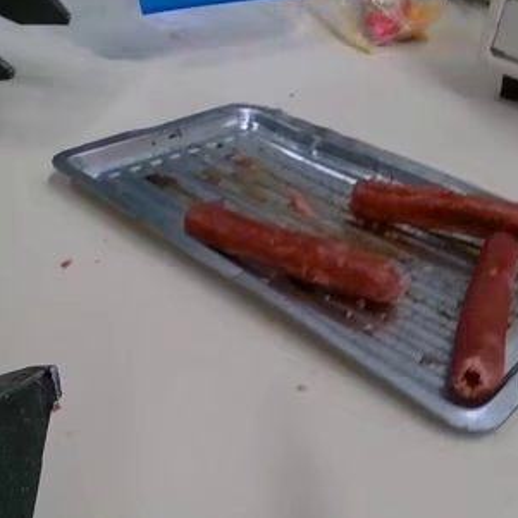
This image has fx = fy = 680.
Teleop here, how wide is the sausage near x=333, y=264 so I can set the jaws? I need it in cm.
Approximately 1.7 centimeters.
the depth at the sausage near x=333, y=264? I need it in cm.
Approximately 25.8 centimeters.
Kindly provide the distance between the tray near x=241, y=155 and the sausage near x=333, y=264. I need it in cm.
Approximately 14.0 centimeters.
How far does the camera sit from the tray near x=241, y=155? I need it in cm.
Approximately 37.1 centimeters.
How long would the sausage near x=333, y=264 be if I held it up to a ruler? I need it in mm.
Approximately 95 millimeters.
